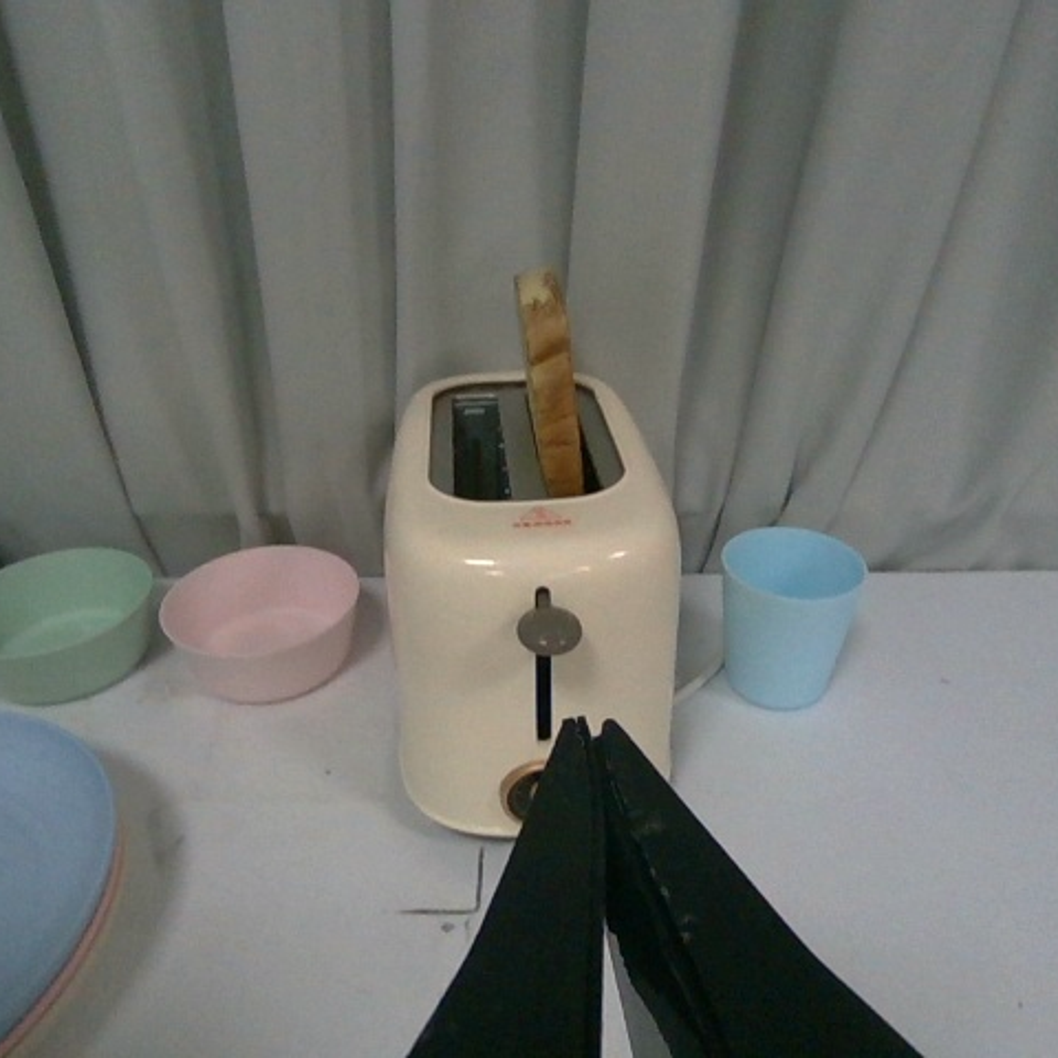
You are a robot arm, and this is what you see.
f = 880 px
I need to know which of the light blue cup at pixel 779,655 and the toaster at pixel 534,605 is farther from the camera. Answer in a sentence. Comparing the toaster at pixel 534,605 and the light blue cup at pixel 779,655, the more distant object is the light blue cup.
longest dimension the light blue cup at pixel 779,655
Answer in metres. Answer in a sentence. The overall length of the light blue cup at pixel 779,655 works out to 0.102 metres.
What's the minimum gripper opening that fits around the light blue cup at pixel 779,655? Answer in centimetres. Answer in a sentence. Width-wise, the light blue cup at pixel 779,655 comes in at 6.5 centimetres.
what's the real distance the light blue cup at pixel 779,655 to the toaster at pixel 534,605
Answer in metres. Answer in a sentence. The distance of the light blue cup at pixel 779,655 from the toaster at pixel 534,605 is about 0.192 metres.
